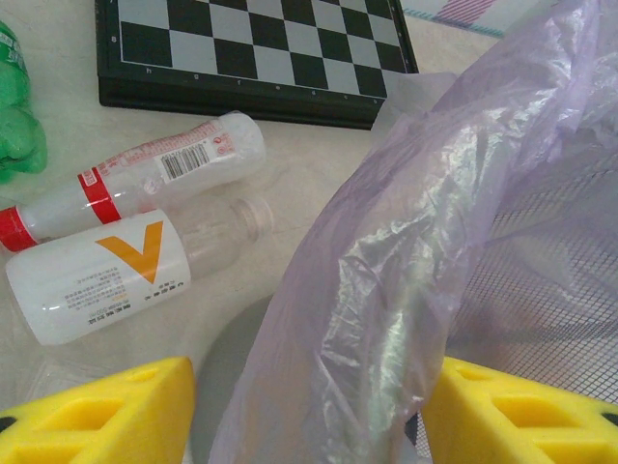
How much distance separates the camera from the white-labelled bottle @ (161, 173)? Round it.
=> It's about 11 in away.
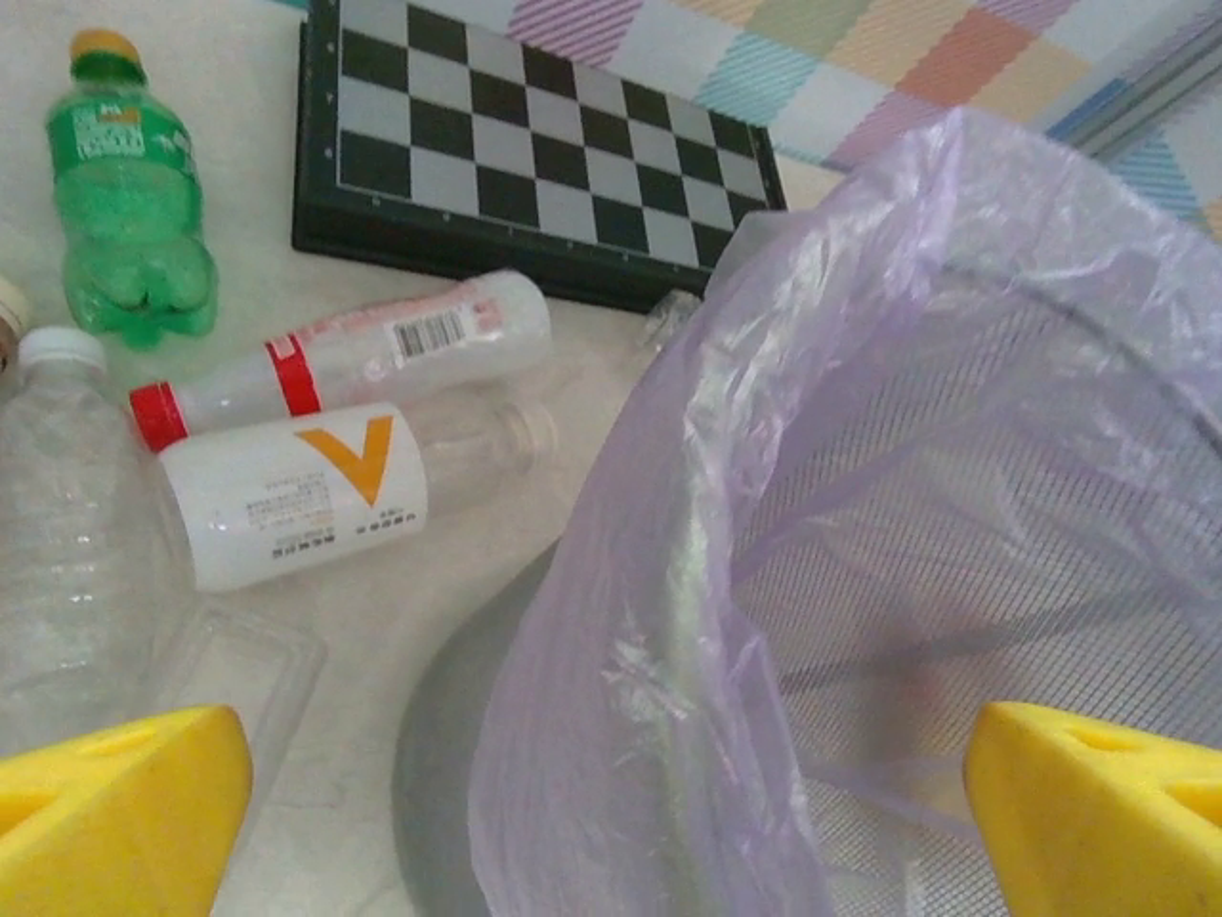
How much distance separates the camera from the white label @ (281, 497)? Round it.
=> It's about 12 in away.
